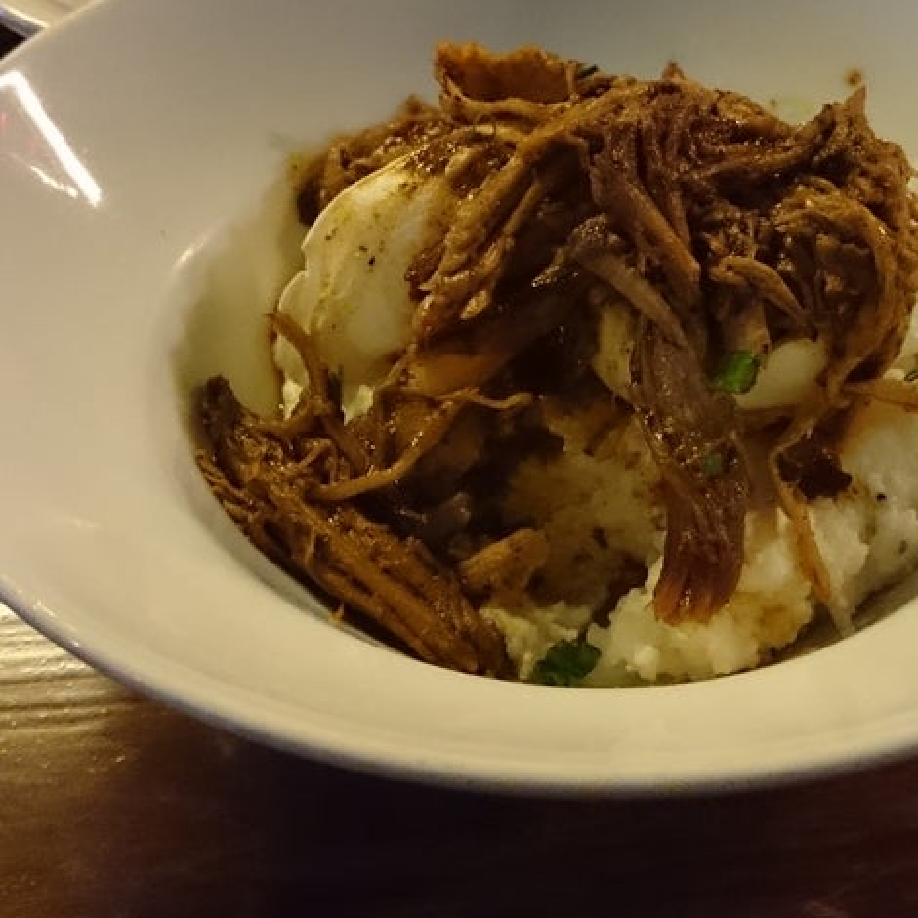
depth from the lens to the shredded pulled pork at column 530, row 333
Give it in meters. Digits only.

0.350

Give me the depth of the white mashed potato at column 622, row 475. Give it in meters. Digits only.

0.357

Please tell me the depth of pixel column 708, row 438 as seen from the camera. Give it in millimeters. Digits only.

336

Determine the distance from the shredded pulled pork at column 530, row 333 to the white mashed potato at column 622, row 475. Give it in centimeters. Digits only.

3.1

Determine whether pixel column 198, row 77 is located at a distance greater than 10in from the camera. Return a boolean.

True

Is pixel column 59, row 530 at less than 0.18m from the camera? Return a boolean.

False

